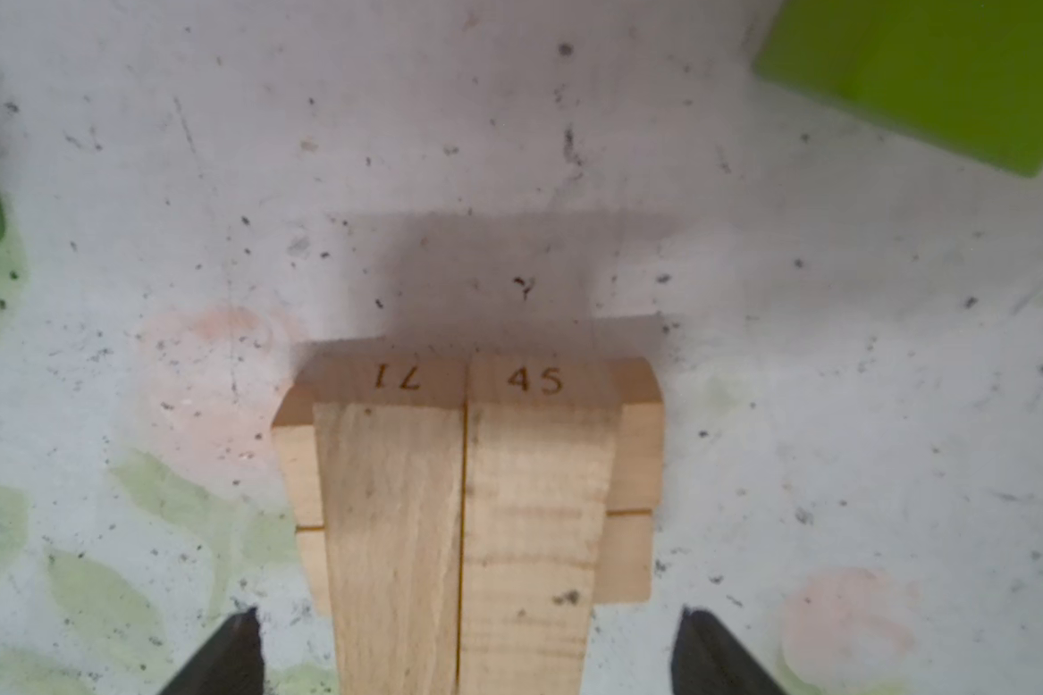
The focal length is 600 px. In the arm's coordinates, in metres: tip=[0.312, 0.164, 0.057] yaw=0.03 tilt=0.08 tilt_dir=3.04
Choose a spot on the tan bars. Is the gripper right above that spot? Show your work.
Tan bars: pixel (464, 535)
Spot straight below the gripper: (468, 567)
Error right in the picture ≈ -0.001 m
Error up in the picture ≈ 0.007 m
Picture right, in the arm's axes = (cos(yaw), sin(yaw)) = (cos(0.03), sin(0.03)) = (1.000, 0.030)
Picture up, in the arm's axes = (-sin(yaw), cos(yaw)) = (-0.030, 1.000)
Move = error right × picture right + error up × picture up = -0.001 × (1.000, 0.030) + 0.007 × (-0.030, 1.000) = (-0.001, 0.007) m
Goal = tip + move = (0.312, 0.164) + (-0.001, 0.007) = (0.311, 0.171) m
Distance to move = √((-0.001)² + 0.007²) = 0.007 m
Lined up (within 0.02 m)? 0.007 < 0.02, so yes
